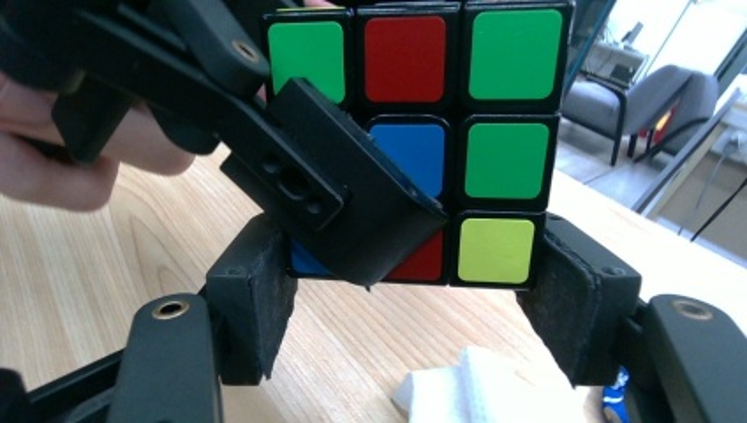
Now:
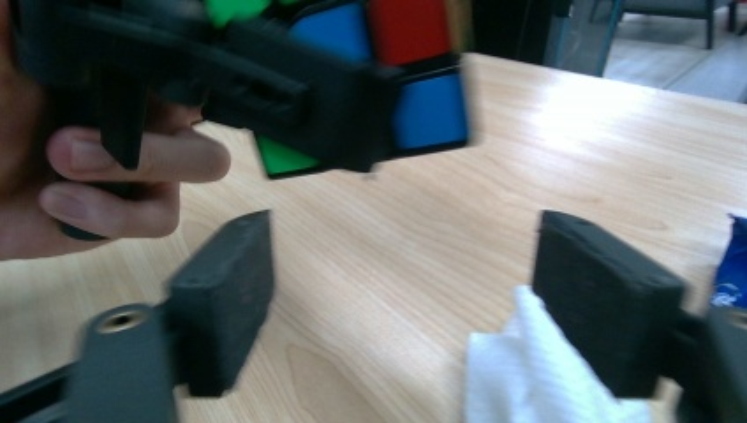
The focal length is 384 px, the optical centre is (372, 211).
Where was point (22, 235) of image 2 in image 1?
out of view
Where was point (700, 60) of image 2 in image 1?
[604, 173]
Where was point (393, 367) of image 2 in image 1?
[319, 389]
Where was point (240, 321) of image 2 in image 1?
on the gripper
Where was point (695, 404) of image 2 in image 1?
on the gripper
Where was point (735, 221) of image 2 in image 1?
hidden
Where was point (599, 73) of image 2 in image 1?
hidden
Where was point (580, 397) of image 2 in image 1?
out of view
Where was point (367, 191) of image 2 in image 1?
hidden
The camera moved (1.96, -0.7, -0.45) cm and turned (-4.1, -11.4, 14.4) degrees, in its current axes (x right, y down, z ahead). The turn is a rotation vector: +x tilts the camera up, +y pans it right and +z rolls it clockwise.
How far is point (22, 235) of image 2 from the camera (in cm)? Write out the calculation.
Same point in image 1: out of view, so can't triangulate
Depth by eye: about 13.2 cm
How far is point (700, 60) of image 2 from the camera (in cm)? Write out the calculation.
Same point in image 1: (604, 173)
Lens distortion: small
Corrected for the turn = (604, 173) rotated by (4.1, 11.4, -14.4) degrees = (704, 59)
Shift in x = 704 - 700 = 4 px, too small to triangulate
Depth by eye: about 231.8 cm
